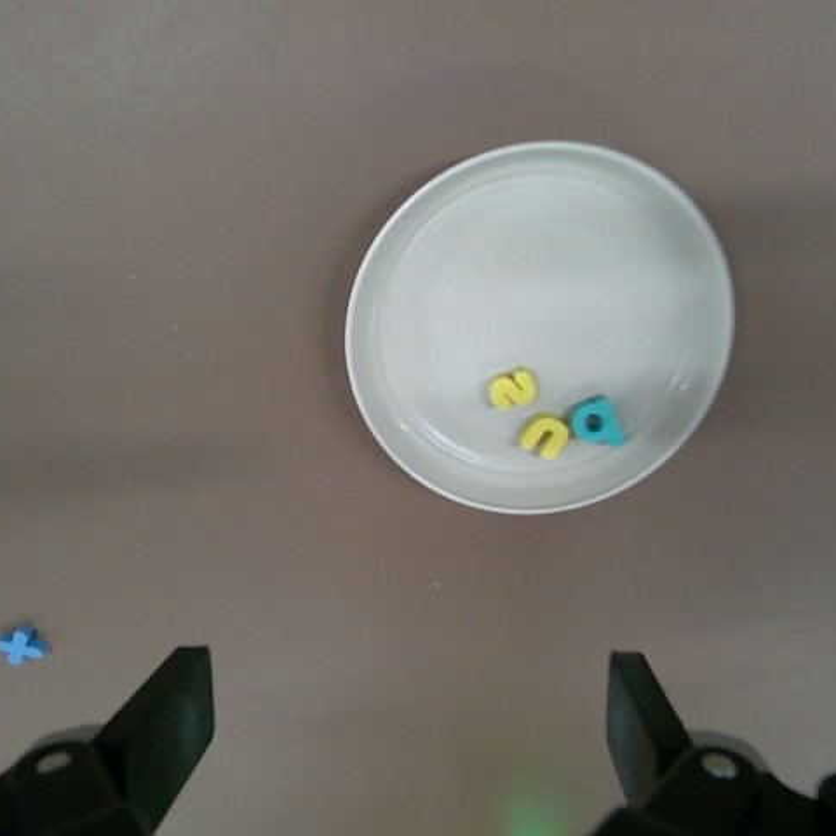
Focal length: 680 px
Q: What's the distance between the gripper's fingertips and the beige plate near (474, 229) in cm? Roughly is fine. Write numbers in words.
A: Twenty-three centimetres.
